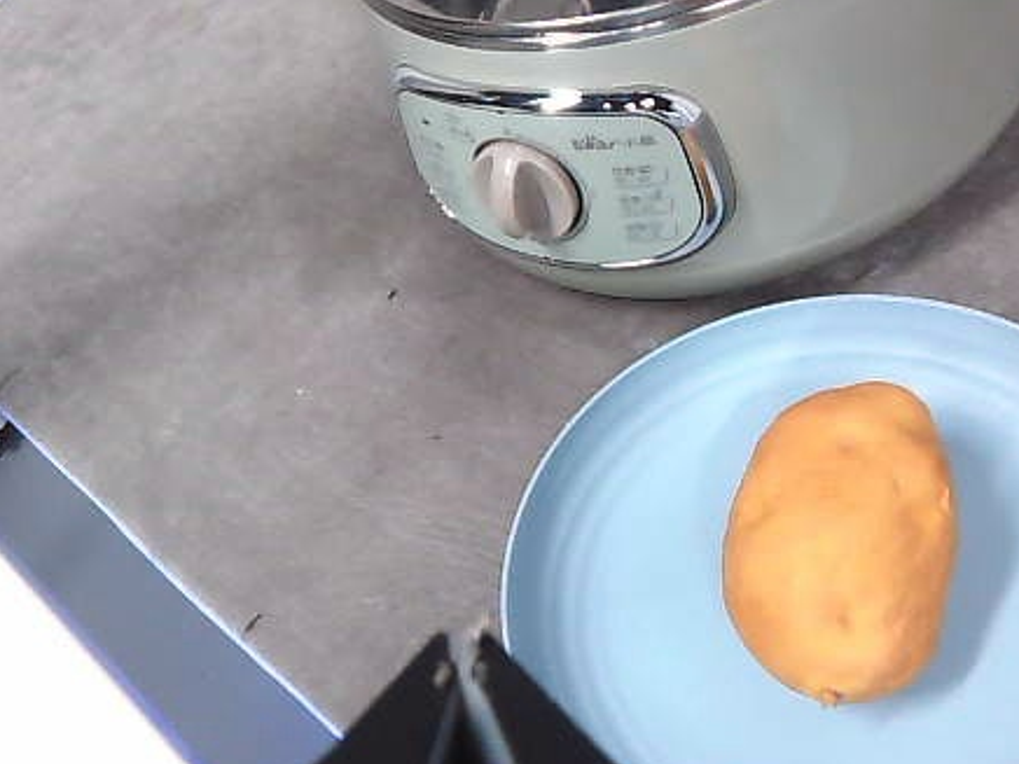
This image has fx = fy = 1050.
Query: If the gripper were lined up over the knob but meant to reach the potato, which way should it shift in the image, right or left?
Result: Right.
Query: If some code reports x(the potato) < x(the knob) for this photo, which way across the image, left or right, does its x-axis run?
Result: Left.
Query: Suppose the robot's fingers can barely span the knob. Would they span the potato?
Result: No.
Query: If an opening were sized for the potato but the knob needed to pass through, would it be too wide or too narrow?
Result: Too wide.
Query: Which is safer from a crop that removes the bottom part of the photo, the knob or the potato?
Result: The knob.
